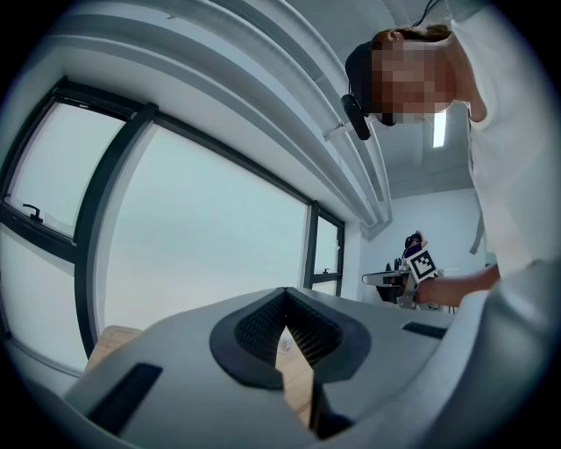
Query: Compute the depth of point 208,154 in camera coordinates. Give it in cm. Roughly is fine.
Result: ~82 cm.
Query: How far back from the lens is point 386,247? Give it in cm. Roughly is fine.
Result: ~235 cm.
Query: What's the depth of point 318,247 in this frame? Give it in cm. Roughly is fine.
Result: ~160 cm.
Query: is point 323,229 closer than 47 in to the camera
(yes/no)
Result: No.
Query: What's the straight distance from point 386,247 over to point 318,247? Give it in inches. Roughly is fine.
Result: ~75 in.
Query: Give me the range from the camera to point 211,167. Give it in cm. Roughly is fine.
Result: ~84 cm.
